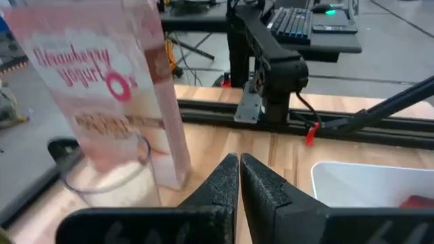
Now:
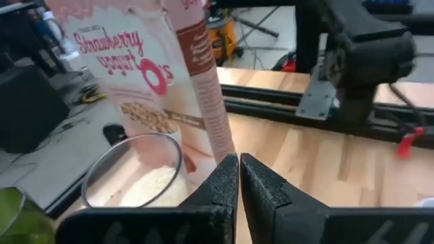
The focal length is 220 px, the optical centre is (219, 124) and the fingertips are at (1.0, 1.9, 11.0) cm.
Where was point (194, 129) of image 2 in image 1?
[153, 130]
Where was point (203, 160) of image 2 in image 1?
[159, 158]
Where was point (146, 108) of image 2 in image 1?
[105, 116]
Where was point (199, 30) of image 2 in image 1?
[161, 49]
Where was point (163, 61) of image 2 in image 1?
[130, 73]
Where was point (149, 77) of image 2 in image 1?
[113, 87]
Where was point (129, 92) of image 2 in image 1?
[88, 102]
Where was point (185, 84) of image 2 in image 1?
[148, 91]
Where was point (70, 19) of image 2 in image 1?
[34, 36]
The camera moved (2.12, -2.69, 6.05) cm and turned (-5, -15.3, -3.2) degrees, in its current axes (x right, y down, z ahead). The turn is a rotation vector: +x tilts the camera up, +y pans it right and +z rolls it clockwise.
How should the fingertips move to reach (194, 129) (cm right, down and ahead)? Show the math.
Same point in image 1: (153, 130)
Lens distortion: small
With the camera's turn undone = (153, 130) rotated by (5, 15.3, 3.2) degrees = (214, 109)
Shift in x = 214 - 194 = 20 px
Pixels from centre = 214 - 219 = -5 px
Depth = (focal length · move right - pixels from centre · move ahead) / shift = (220 · 2.12 - (-5) · 6.05) / 20 = (466.4 - (-30.25)) / 20 = 496.65 / 20 = 24.8 cm
Right of the camera = (x - centre x) · depth / focal length = (194 - 219) · 24.8 / 220 = -2.8 cm
Down from the camera = (y - centre y) · depth / focal length = (129 - 124) · 24.8 / 220 = 0.6 cm
From the fingertips = (right, down, depth) - fingertips = (-2.8, 0.6, 24.8) - (1.0, 1.9, 11.0) = (-3.8, -1.3, 13.8) cm
Between the fingers? no
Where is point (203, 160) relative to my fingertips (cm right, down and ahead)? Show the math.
Same point in image 1: (159, 158)
Lens distortion: small
With the camera's turn undone = (159, 158) rotated by (5, 15.3, 3.2) degrees = (218, 136)
Shift in y = 136 - 160 = -24 px
Pixels from centre = 136 - 124 = 12 px
Depth = (focal length · move down - pixels from centre · move ahead) / shift = (220 · (-2.69) - 12 · 6.05) / (-24) = (-591.8 - 72.6) / (-24) = -664.4 / (-24) = 27.7 cm
Right of the camera = (x - centre x) · depth / focal length = (203 - 219) · 27.7 / 220 = -2.0 cm
Down from the camera = (y - centre y) · depth / focal length = (160 - 124) · 27.7 / 220 = 4.5 cm
From the fingertips = (right, down, depth) - fingertips = (-2.0, 4.5, 27.7) - (1.0, 1.9, 11.0) = (-3.0, 2.6, 16.7) cm
Between the fingers? no
